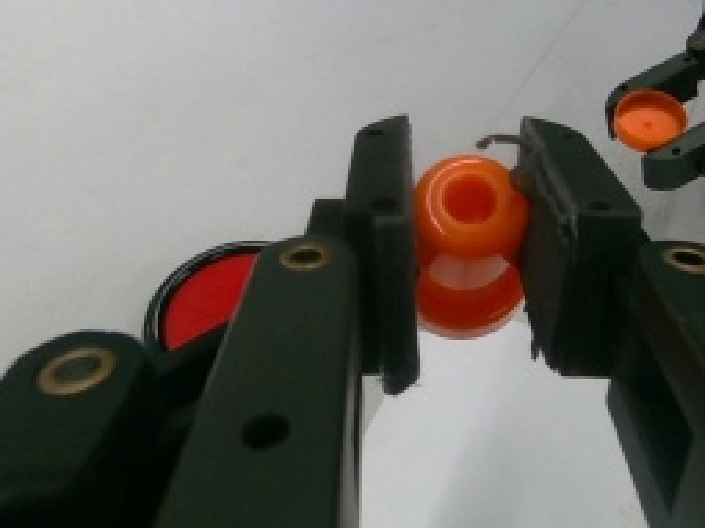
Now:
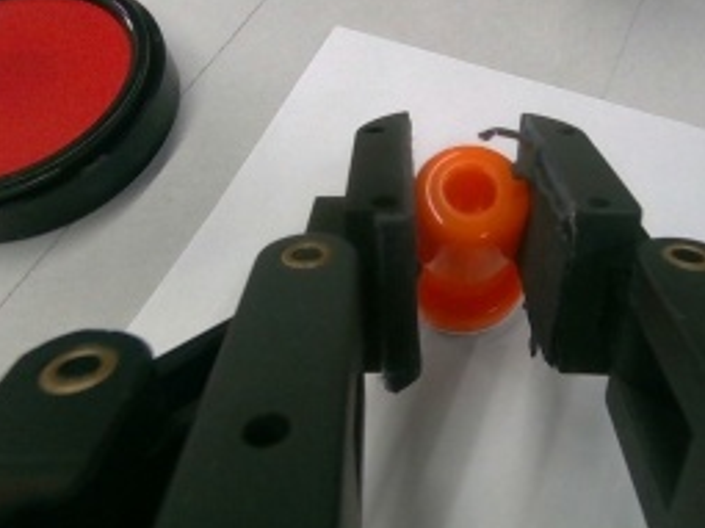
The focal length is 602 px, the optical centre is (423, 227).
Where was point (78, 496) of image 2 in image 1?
on the gripper
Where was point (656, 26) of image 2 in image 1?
hidden
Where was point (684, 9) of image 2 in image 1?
hidden
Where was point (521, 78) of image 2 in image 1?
hidden
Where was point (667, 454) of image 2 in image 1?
on the gripper
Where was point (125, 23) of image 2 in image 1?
hidden
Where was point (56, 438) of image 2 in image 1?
on the gripper
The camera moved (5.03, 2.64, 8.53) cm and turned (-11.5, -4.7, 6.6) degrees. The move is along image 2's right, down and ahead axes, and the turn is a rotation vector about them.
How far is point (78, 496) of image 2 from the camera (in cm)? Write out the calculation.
Match in image 1: it moves with the camera, so can't triangulate
Depth ≈ 4.3 cm
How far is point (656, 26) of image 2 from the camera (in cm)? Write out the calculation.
Match in image 1: hidden, so can't triangulate
Depth ≈ 15.4 cm
